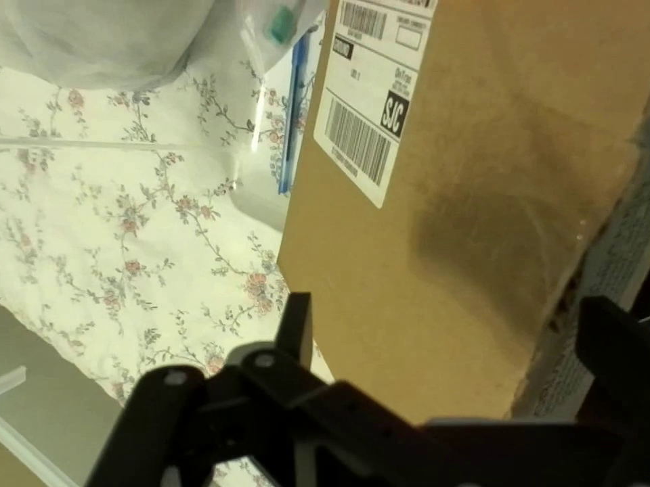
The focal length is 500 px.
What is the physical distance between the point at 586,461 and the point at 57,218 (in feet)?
2.210

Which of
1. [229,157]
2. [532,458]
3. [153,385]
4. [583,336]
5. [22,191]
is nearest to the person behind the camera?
[532,458]

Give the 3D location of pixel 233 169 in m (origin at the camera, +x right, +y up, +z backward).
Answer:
(-0.086, 0.070, -0.474)

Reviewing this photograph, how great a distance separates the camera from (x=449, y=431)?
9.2 centimetres

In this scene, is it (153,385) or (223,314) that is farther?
(223,314)

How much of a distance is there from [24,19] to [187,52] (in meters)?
0.136

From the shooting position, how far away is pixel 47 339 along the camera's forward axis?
29.08 inches

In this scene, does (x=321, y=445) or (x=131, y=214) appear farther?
(x=131, y=214)

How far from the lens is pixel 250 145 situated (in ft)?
1.496

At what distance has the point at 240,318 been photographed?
515 mm

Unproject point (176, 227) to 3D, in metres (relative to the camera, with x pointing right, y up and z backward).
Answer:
(-0.155, 0.017, -0.531)

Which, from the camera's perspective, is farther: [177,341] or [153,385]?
[177,341]

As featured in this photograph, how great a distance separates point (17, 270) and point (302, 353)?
726 mm

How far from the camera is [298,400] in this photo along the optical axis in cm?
9.5

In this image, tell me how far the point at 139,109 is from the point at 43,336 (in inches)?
16.20

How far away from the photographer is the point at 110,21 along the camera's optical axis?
1.219 feet

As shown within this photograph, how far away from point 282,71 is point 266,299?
0.213 meters

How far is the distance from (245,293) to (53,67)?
25.2cm

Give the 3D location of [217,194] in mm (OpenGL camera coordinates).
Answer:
(-104, 48, -492)

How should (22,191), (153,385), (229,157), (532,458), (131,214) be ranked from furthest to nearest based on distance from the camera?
(22,191) → (131,214) → (229,157) → (153,385) → (532,458)

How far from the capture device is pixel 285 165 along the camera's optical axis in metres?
0.439

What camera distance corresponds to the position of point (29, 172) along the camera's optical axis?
0.641 metres

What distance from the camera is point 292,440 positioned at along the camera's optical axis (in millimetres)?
98
